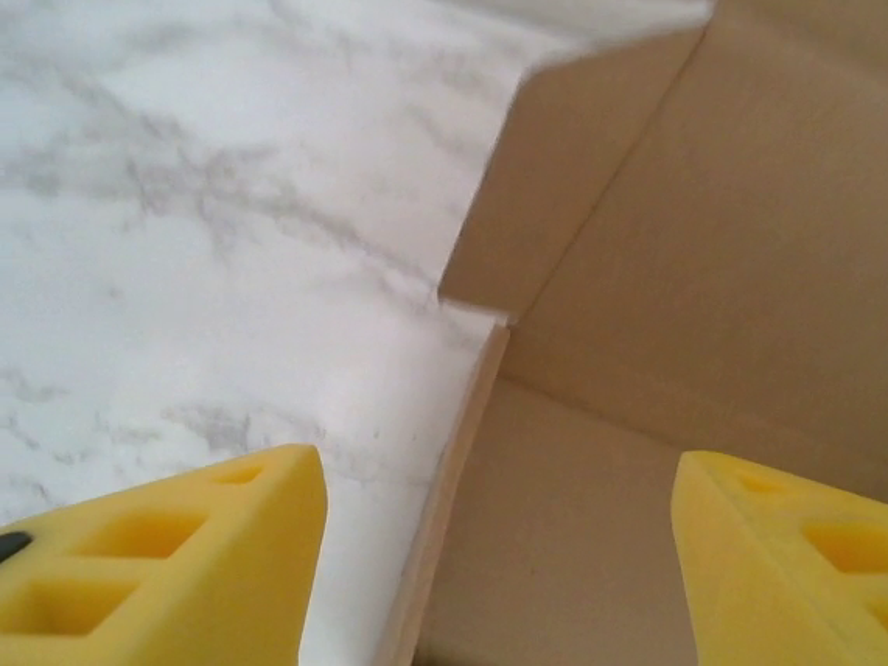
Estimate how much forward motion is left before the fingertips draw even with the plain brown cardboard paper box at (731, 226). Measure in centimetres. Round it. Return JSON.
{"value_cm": 13}
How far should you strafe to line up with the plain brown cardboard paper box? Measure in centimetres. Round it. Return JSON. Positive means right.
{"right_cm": 8}
